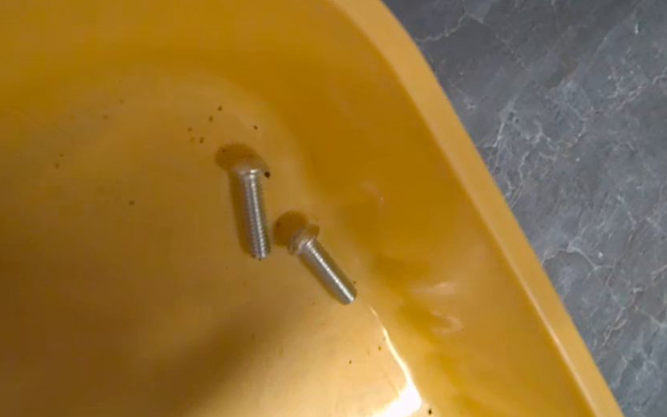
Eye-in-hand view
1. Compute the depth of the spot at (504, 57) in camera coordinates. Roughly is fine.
17 centimeters
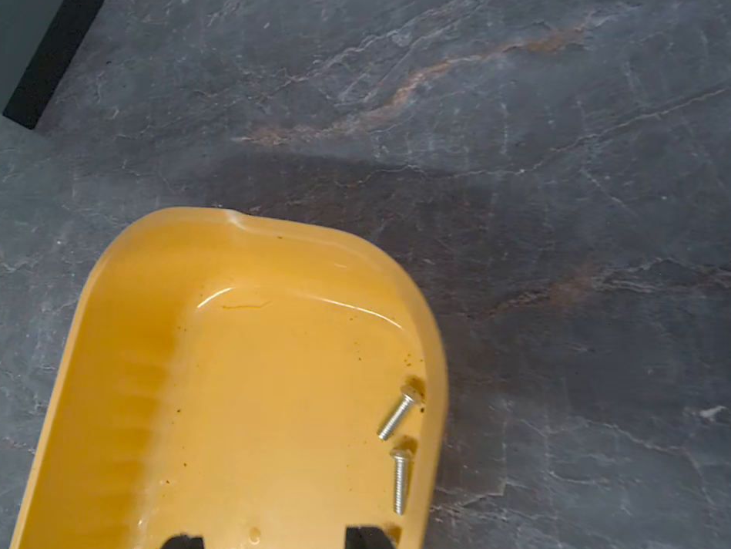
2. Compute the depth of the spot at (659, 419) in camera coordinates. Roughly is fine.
20 centimeters
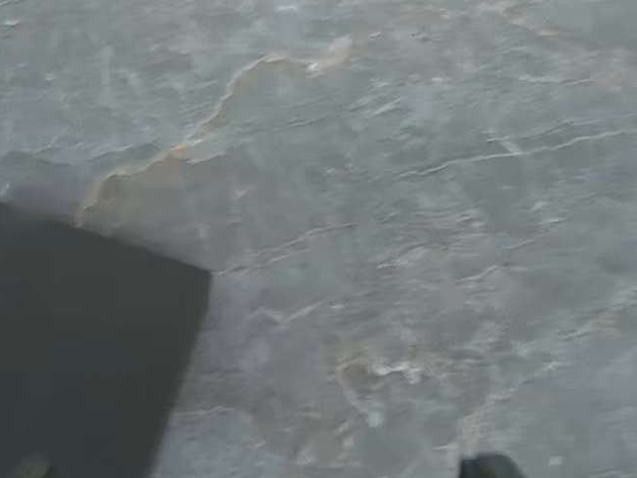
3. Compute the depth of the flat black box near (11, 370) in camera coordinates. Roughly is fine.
25 centimeters
